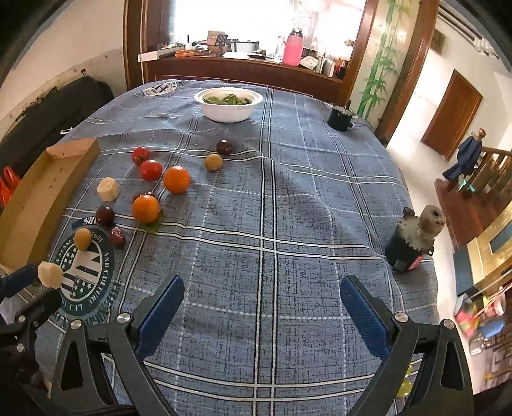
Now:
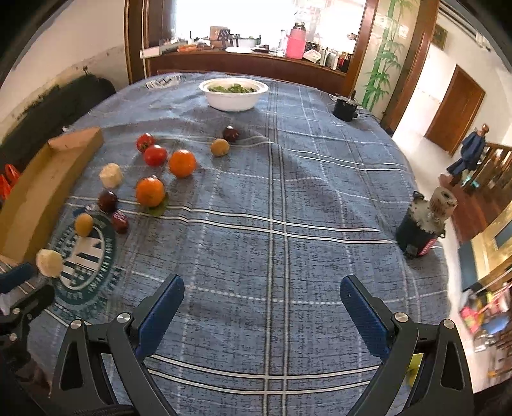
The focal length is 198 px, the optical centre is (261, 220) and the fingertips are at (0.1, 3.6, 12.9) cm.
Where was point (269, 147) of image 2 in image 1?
[262, 161]
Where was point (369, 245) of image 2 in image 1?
[357, 261]
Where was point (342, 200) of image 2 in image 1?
[332, 217]
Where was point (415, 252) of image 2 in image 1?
[404, 268]
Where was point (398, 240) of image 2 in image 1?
[387, 255]
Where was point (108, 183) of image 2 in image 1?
[105, 197]
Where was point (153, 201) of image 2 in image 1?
[148, 217]
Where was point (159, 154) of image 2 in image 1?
[154, 168]
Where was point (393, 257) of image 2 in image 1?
[381, 273]
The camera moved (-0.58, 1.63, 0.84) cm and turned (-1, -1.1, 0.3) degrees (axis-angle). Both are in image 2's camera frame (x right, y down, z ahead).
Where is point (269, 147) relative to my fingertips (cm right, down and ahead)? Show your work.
Match in image 1: (262, 161)
Lens distortion: too large to triangulate
Depth ≈ 28.4 cm
Right of the camera ≈ 1.2 cm
Down from the camera ≈ -11.0 cm
From the fingertips = (right, down, depth) - fingertips = (1.2, -11.0, 28.4) - (0.1, 3.6, 12.9) = (1.1, -14.6, 15.5) cm
Would closing now pinch that exact spot? no
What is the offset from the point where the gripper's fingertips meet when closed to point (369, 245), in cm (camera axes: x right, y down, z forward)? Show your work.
Match in image 1: (357, 261)
Lens distortion: too large to triangulate
Depth ≈ 20.5 cm
Right of the camera ≈ 12.6 cm
Down from the camera ≈ 2.9 cm
From the fingertips = (right, down, depth) - fingertips = (12.6, 2.9, 20.5) - (0.1, 3.6, 12.9) = (12.5, -0.7, 7.6) cm
Would closing now pinch that exact spot? no
